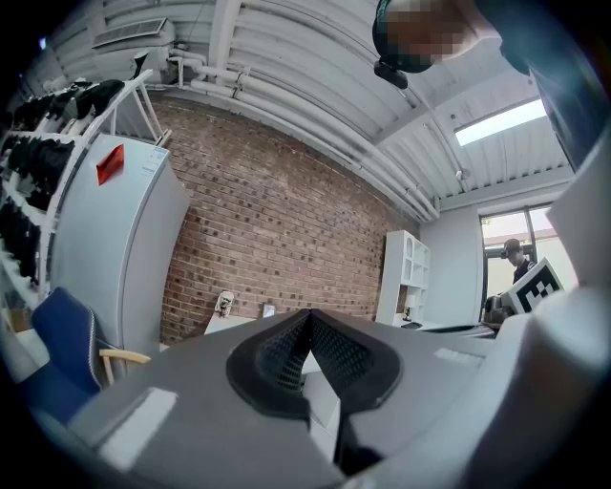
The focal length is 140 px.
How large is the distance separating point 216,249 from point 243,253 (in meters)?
0.203

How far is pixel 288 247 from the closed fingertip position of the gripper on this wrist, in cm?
109.4

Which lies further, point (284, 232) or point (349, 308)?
point (349, 308)

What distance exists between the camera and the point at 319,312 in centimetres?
10.1

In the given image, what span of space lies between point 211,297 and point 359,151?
188.7 centimetres

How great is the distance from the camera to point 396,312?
5.725 ft

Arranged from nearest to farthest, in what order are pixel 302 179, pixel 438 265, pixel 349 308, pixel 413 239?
pixel 302 179
pixel 349 308
pixel 413 239
pixel 438 265

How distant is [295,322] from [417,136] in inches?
84.16

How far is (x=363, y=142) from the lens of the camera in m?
1.166

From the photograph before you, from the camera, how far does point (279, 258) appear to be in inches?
45.14

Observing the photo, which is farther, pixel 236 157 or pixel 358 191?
pixel 358 191

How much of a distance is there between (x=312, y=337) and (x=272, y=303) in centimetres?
110.3

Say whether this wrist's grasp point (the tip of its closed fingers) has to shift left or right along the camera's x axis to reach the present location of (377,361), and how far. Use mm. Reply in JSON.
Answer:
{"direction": "right", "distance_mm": 21}

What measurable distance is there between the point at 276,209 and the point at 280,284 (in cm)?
61.3

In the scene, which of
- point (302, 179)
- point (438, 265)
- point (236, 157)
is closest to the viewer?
point (236, 157)

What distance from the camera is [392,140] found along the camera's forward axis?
3.980 feet

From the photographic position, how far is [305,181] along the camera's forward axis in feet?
4.355

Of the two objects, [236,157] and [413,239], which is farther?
[413,239]

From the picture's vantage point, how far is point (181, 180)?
2.754ft

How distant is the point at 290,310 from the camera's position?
1.141 m

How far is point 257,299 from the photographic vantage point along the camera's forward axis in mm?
1034

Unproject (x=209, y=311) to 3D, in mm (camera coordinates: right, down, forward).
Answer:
(-701, 505, 865)

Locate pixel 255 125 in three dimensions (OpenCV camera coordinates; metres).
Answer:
(-0.500, -1.131, 1.136)

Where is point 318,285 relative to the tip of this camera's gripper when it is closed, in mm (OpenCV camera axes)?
(97, 343, 1175)

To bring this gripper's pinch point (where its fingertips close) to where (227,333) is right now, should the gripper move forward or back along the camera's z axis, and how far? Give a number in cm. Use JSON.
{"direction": "back", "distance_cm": 4.0}

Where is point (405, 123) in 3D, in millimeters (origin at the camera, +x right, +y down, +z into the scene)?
(961, -1158, 1009)

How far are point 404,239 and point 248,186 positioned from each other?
1.723 metres
